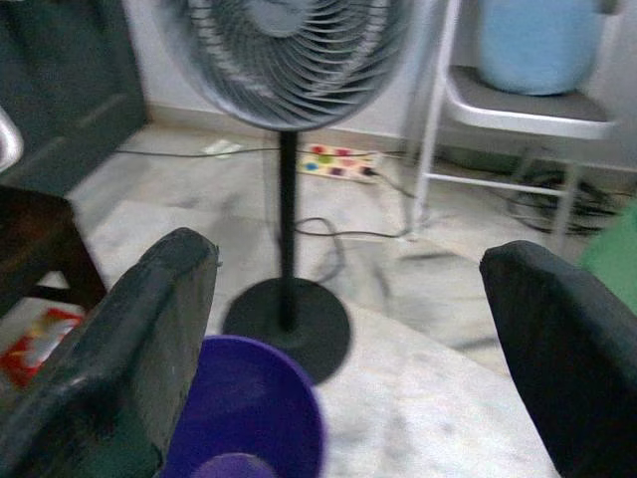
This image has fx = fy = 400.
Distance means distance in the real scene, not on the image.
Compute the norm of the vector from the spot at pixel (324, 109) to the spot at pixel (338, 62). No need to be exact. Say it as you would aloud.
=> Five centimetres.
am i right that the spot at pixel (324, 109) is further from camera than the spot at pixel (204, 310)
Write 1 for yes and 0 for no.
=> 1
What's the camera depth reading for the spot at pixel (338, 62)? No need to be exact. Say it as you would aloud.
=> Forty-one centimetres.
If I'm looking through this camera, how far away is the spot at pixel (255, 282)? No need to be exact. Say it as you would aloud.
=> One hundred one centimetres.
